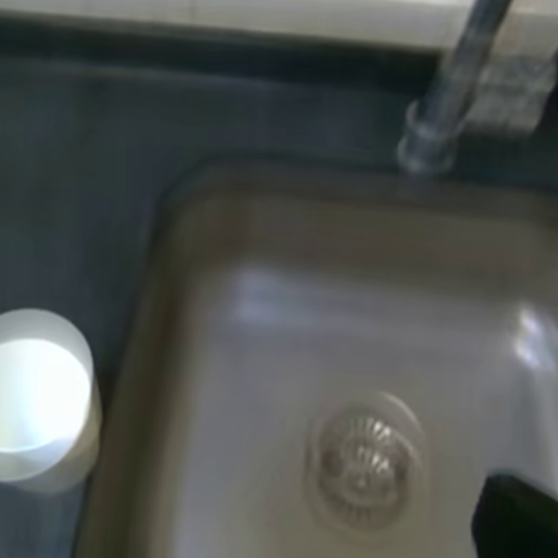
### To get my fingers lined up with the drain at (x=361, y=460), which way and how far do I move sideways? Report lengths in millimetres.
Right 96 mm

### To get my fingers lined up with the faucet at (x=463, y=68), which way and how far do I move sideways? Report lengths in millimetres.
Right 147 mm

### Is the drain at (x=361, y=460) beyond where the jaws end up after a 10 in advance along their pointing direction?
No

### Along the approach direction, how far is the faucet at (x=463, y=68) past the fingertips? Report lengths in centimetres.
32.9 cm

